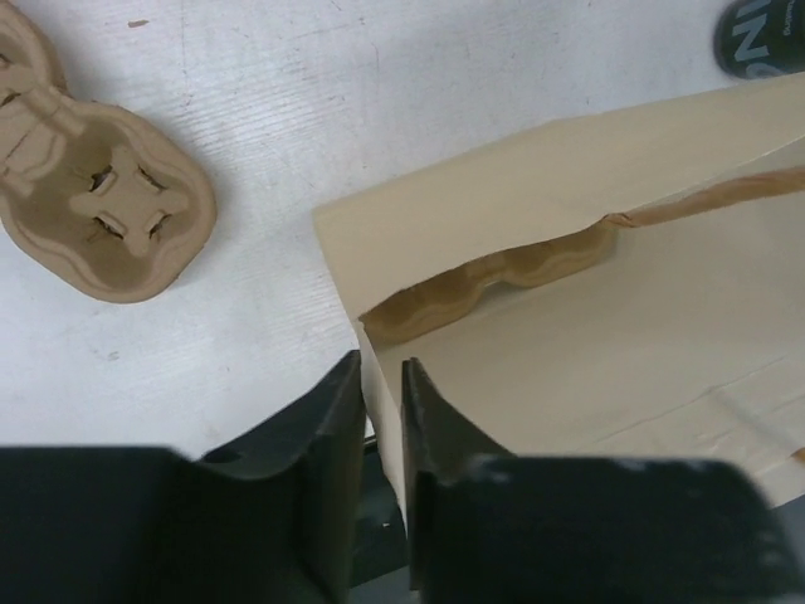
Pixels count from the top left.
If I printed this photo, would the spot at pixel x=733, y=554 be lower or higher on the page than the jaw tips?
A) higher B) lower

B

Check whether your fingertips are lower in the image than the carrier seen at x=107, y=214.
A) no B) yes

B

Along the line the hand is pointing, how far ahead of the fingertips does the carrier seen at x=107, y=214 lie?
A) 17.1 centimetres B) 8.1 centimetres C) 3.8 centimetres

A

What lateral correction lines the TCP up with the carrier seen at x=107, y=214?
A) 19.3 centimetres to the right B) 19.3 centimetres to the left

B

